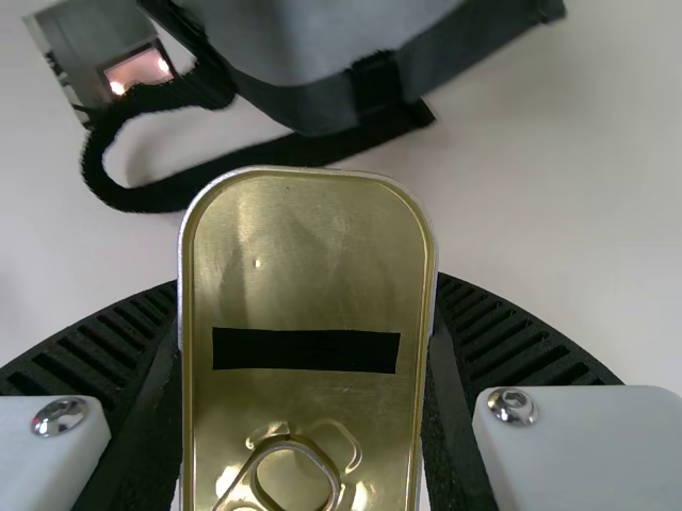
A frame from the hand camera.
Prompt: Between the point at 91,329 and the point at 29,302, what's closest to the camera?
Response: the point at 91,329

Prompt: depth of the point at 124,276
In cm, please. A rough figure will do.
Response: 22 centimetres

Prompt: Give me the range from the camera to the point at 195,406. In cm, please. A rough figure will do.
Response: 9 centimetres

Prompt: Estimate the true distance between the point at 91,329 and the point at 188,277. In cm, please. A rough figure will do.
Response: 2 centimetres

